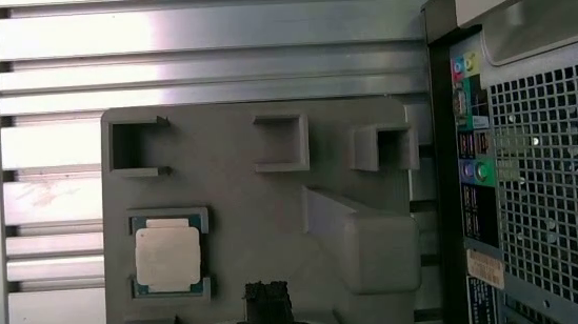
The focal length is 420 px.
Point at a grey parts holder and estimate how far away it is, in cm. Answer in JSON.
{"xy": [375, 148], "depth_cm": 25.9}
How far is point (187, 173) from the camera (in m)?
0.296
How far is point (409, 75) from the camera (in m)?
0.307
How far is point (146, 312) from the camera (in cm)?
29.0
